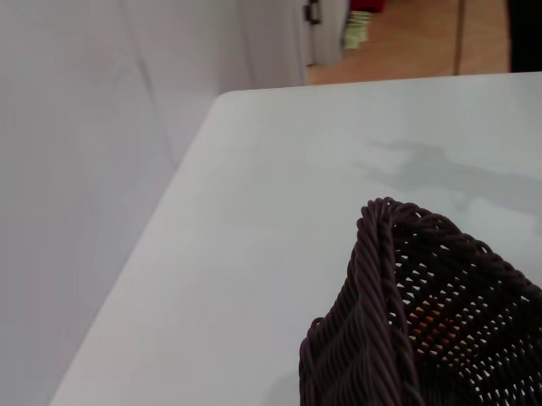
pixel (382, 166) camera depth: 642 mm
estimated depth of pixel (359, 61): 3011 mm
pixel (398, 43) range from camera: 3064 mm
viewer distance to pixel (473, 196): 569 mm
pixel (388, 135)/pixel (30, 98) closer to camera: pixel (30, 98)
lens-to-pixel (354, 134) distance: 707 mm
